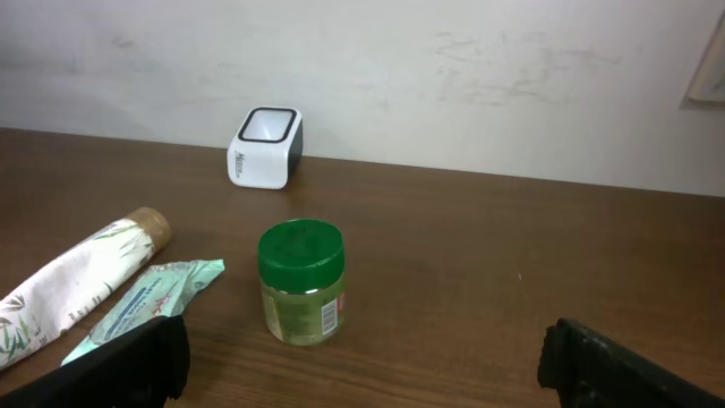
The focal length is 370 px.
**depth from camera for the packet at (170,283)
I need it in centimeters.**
roughly 30.3 cm

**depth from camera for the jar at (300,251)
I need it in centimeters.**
roughly 27.4 cm

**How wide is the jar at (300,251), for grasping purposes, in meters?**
roughly 0.060 m

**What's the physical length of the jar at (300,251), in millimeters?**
roughly 101 mm

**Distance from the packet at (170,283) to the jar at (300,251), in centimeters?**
roughly 12.1 cm

